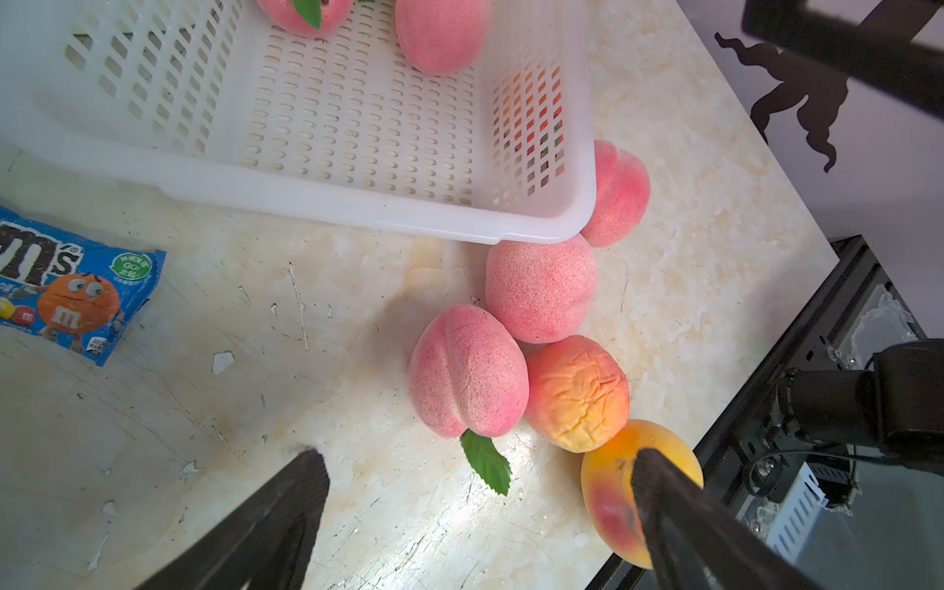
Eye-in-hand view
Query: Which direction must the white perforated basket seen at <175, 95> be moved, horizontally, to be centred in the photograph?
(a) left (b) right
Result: b
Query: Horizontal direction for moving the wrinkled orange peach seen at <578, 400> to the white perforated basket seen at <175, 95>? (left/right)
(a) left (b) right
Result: a
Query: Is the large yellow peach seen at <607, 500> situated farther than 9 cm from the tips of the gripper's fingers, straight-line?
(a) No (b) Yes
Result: b
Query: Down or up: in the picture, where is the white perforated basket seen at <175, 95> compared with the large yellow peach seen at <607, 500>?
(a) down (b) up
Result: b
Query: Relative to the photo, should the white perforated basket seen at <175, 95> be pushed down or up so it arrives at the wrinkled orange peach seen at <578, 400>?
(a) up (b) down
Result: b
